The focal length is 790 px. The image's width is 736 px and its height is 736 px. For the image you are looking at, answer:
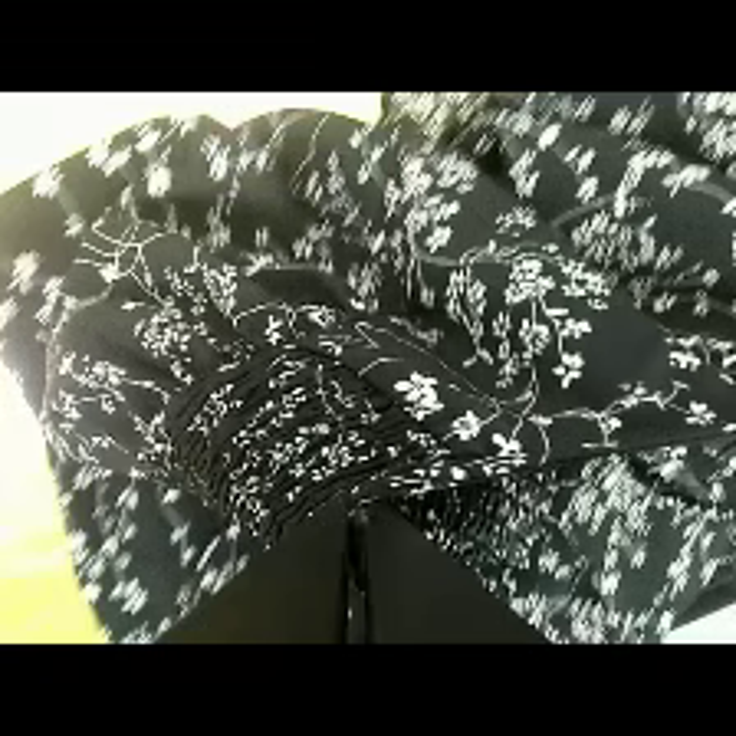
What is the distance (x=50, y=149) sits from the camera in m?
0.323

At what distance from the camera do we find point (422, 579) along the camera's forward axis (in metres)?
0.122

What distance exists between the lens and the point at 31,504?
0.346m

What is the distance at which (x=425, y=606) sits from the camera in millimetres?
117

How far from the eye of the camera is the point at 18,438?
338 mm

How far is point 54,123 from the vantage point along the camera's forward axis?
322mm
